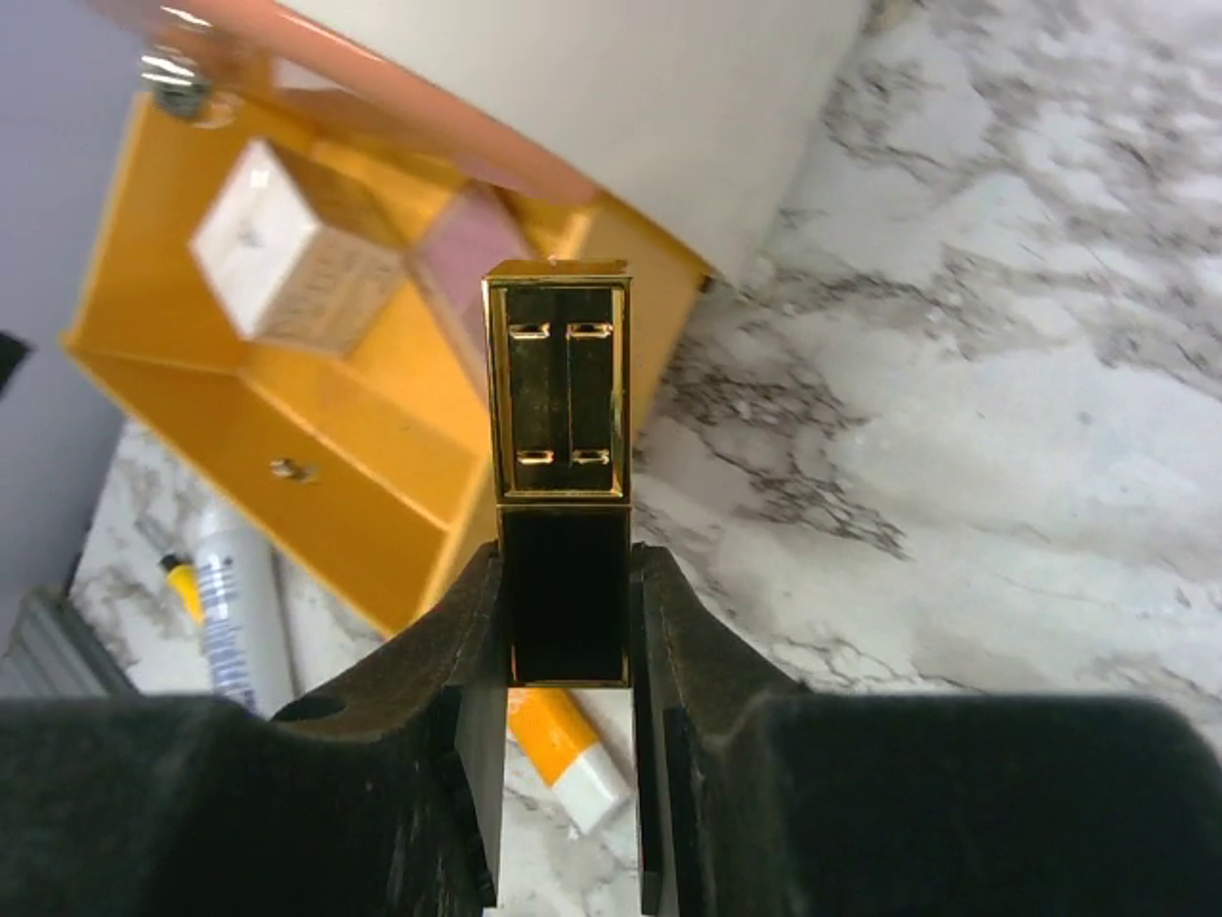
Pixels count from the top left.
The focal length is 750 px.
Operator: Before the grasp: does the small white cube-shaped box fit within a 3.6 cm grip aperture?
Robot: Nope
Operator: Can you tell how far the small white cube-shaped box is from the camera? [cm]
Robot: ~26.5 cm
